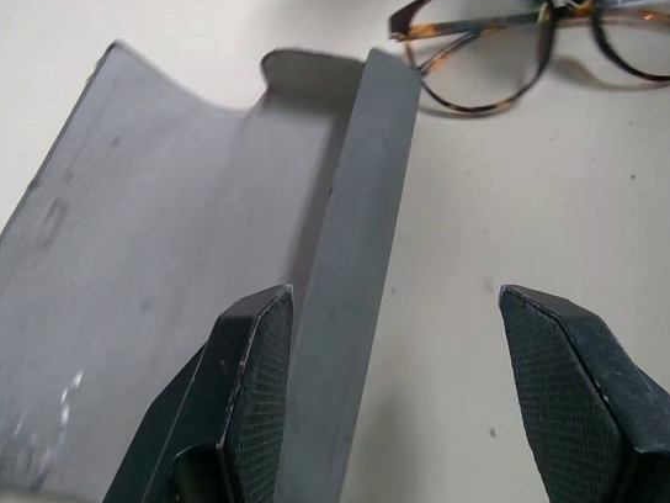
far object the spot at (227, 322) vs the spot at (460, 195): The spot at (460, 195).
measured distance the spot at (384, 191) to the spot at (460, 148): 4 cm.
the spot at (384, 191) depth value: 14 cm.
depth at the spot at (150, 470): 6 cm.
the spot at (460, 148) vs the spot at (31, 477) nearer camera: The spot at (31, 477).
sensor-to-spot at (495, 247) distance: 15 cm.
